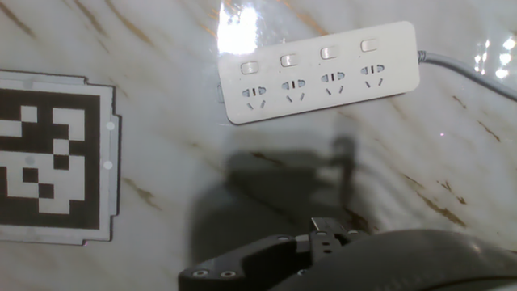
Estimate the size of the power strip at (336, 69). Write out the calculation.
Actual span ≈ 20.6 cm
Edges: (223, 91), (417, 54)
Span in the image = √((417 - 223)² + (91 - 54)²) = 197 px
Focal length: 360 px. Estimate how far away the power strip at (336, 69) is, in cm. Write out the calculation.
Depth = focal length · actual span / span in the image = 360 · 20.6 / 197 = 37.6 cm
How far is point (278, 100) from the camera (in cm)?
38.5
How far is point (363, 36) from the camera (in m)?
0.378
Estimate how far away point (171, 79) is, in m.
0.403
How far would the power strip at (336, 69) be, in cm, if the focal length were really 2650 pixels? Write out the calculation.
Depth = focal length · actual span / span in the image = 2650 · 20.6 / 197 = 277.1 cm
